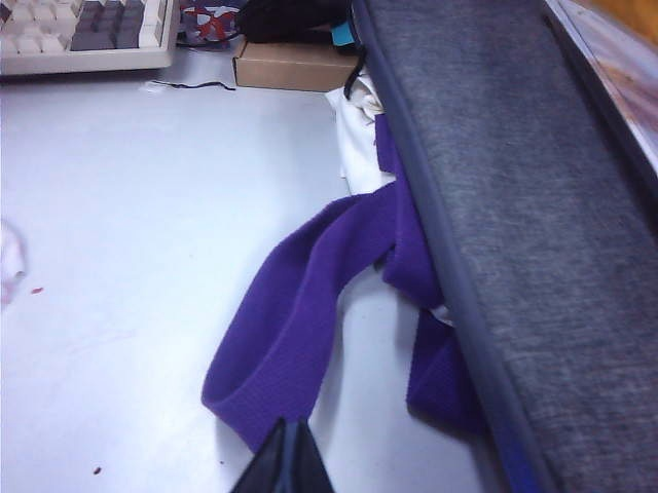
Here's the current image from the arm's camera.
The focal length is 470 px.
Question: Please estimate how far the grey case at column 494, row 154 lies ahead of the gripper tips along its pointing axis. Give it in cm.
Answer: 16.1 centimetres

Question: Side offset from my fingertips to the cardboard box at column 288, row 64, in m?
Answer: Left: 0.044 metres

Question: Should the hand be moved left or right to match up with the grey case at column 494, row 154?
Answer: Right

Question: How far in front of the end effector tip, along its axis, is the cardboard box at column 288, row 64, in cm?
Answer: 40.9 centimetres

